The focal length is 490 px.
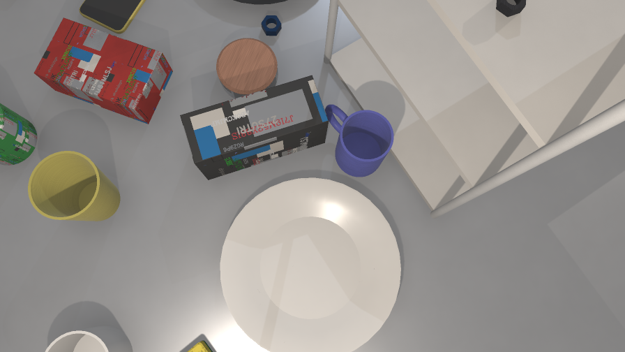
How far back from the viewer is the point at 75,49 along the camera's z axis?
653 mm

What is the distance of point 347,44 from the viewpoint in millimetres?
731

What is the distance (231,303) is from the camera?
622 millimetres

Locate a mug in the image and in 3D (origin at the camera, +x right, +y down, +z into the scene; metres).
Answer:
(360, 140), at (0.068, -0.050, 0.694)

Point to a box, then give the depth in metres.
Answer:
(256, 128), 0.599 metres

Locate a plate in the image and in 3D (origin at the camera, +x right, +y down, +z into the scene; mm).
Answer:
(310, 267), at (-2, 122, 653)

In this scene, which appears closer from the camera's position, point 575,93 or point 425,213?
point 575,93

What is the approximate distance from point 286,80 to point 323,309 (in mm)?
324

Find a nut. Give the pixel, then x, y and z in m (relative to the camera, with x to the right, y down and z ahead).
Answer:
[271, 20], at (-0.060, -0.230, 0.729)

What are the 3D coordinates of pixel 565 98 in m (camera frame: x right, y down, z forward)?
(0.192, -0.059, 0.374)

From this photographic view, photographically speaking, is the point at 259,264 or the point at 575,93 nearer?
the point at 575,93

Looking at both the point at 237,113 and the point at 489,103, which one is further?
the point at 237,113

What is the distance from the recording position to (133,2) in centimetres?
72.8

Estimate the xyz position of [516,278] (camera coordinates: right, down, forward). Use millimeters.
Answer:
(274, 137, 661)

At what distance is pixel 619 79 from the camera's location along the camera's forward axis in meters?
0.379

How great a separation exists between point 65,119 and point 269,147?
30.4 cm

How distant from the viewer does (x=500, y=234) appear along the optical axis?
0.674m

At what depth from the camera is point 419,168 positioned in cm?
68.1

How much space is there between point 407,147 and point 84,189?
1.468 ft

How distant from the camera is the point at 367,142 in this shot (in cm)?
69.4

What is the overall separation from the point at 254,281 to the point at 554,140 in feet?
1.370
